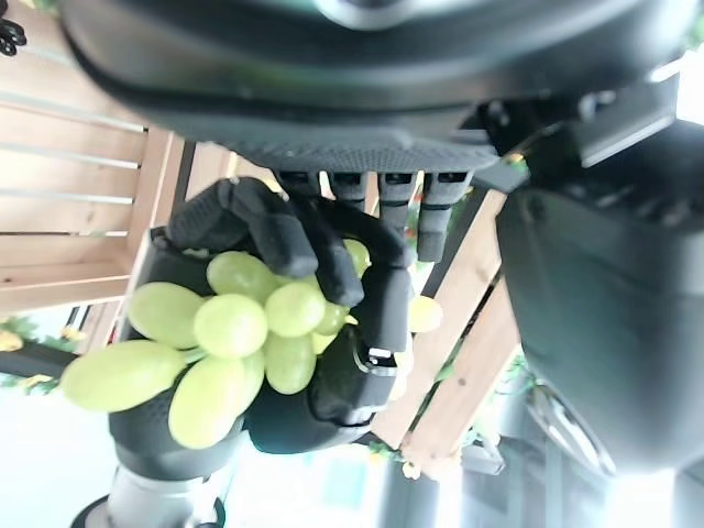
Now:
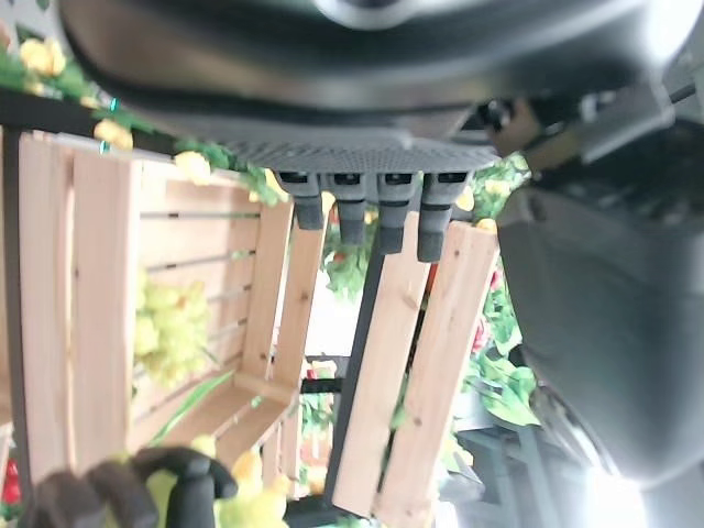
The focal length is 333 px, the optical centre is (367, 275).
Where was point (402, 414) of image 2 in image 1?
[448, 371]
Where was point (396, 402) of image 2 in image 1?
[446, 360]
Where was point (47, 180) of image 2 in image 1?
hidden
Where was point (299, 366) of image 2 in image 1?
hidden
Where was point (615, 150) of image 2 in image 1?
on the gripper
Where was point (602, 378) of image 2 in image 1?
on the gripper
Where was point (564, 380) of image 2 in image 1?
on the gripper
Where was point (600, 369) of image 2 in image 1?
on the gripper
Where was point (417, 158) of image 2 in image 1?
on the gripper
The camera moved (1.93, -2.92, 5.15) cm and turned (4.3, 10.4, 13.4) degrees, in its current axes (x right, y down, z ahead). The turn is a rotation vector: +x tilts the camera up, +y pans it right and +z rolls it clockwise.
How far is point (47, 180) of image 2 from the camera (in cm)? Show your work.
Match in image 1: hidden, so can't triangulate
Depth by eye ≈ 28.1 cm
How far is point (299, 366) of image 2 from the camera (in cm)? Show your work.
Match in image 1: hidden, so can't triangulate
Depth by eye ≈ 59.7 cm
